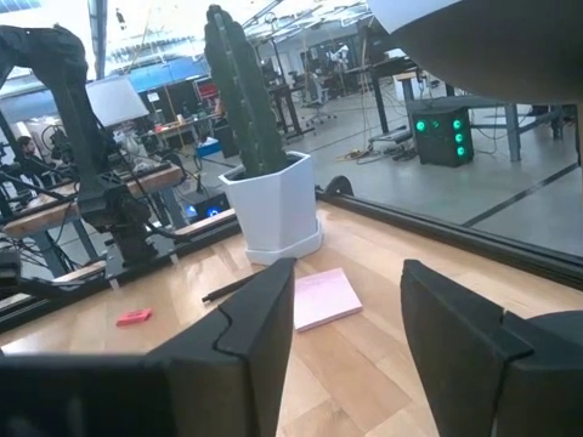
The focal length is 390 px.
Query: If I'm looking through this camera, how far away is pixel x=553, y=206 in feet? Answer in JSON.
Result: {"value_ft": 7.5}
Query: does pixel x=411, y=166 sit further than 30 feet away from the lens
Answer in JSON.
Result: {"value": false}
Query: Looking at this photo, would you say pixel x=214, y=203 is nearer to the camera than pixel x=122, y=108? Answer in JSON.
Result: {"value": false}
Query: camera to pixel x=524, y=91 distance pls
Report lengths in feet. Answer in JSON.
Result: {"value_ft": 0.5}
Query: Depth-wise, which is further back, pixel x=480, y=327 or pixel x=378, y=204? Answer in JSON.
Result: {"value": "pixel x=378, y=204"}
Query: Please compute the straight-line distance between pixel x=553, y=206 and pixel x=480, y=327. Report lengths in feet. Answer in JSON.
Result: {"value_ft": 8.8}
